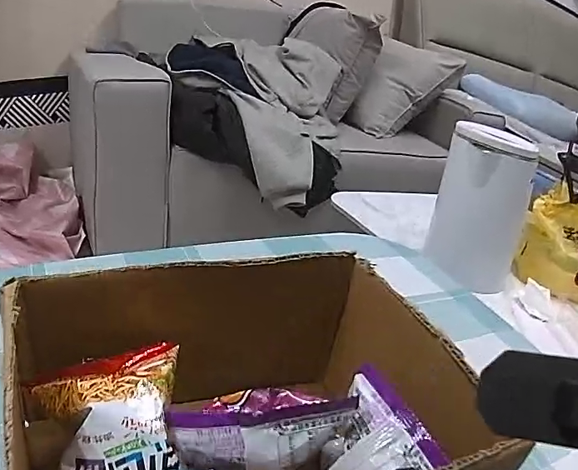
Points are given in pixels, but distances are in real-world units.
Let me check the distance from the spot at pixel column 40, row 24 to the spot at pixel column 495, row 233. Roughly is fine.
That's roughly 85 inches.
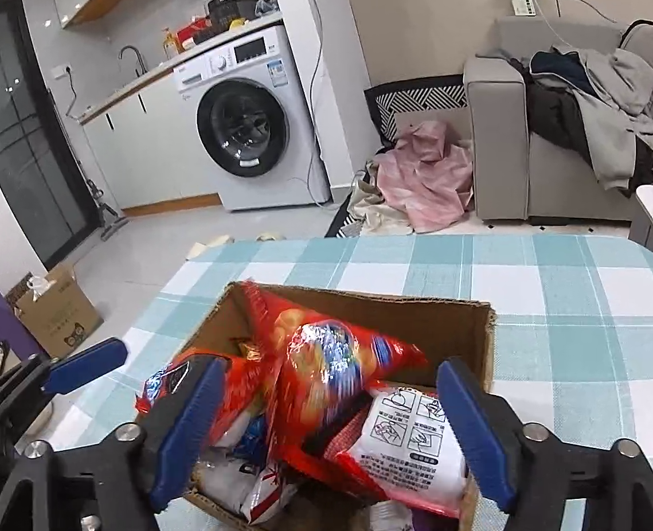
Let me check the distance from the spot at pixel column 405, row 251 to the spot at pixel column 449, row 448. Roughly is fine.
That's roughly 13 inches.
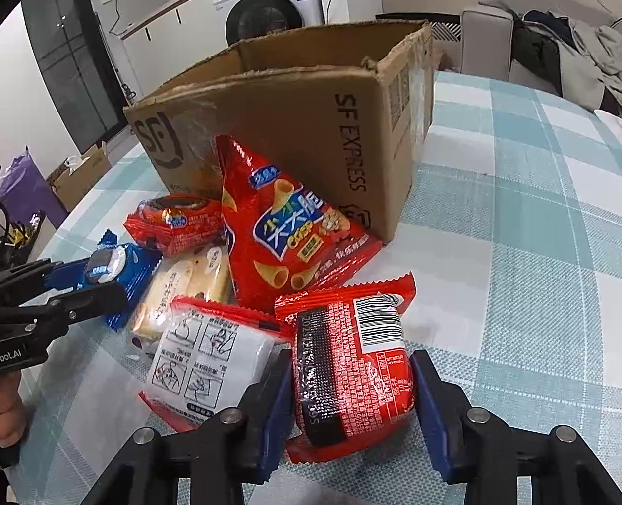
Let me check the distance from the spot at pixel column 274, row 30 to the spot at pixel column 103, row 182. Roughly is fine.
That's roughly 69 inches.
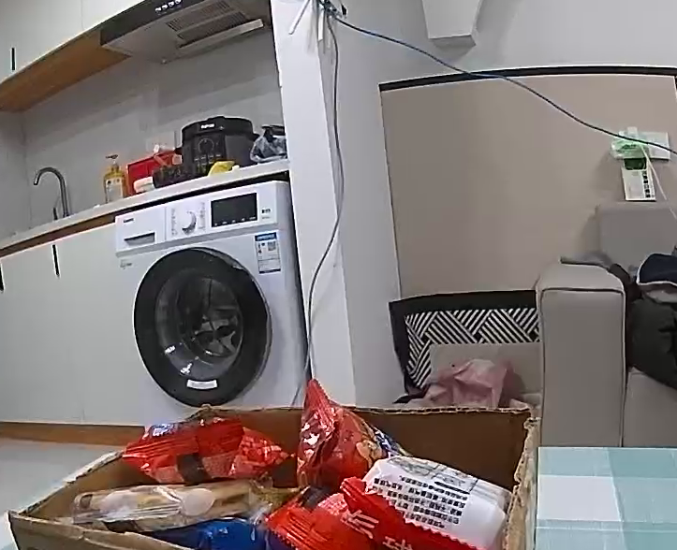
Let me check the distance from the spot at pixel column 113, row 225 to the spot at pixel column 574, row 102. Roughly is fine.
That's roughly 82 inches.
